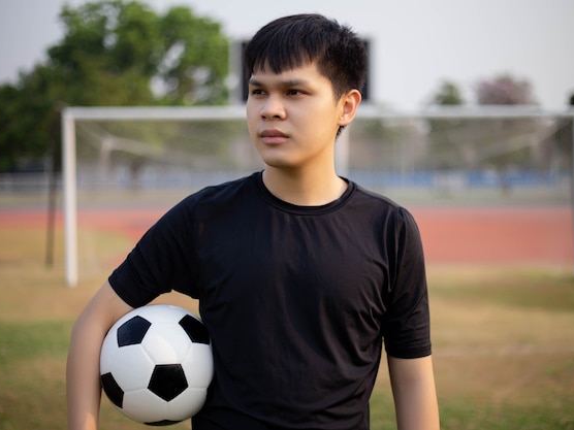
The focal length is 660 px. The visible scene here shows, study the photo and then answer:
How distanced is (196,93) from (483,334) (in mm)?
41524

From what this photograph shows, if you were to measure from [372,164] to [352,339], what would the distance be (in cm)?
1755

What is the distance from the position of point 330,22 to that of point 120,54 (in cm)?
4418

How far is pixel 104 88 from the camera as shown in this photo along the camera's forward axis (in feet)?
111

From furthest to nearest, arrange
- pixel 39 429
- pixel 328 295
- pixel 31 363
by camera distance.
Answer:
pixel 31 363
pixel 39 429
pixel 328 295

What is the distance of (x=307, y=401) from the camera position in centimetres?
149

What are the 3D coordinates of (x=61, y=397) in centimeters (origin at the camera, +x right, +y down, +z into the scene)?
(-142, 115, 415)

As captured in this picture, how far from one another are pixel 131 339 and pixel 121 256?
36.0ft

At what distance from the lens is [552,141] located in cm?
1299

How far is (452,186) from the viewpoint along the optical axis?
850 inches

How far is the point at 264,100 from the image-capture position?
1.54 metres

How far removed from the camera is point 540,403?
406cm

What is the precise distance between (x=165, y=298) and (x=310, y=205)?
21.1 feet

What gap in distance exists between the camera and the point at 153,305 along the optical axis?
1840 mm

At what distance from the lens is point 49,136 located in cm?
2363

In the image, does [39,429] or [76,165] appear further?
[76,165]

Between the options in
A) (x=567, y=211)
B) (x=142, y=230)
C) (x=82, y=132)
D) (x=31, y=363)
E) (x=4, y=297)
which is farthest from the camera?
(x=567, y=211)

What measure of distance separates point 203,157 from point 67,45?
3060 cm

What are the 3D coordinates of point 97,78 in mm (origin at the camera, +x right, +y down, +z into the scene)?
(-9896, -7120, 34469)

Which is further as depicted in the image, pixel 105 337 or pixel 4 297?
pixel 4 297

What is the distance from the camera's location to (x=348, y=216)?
5.24 ft

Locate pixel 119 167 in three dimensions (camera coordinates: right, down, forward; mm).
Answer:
(-4497, -1273, 17685)
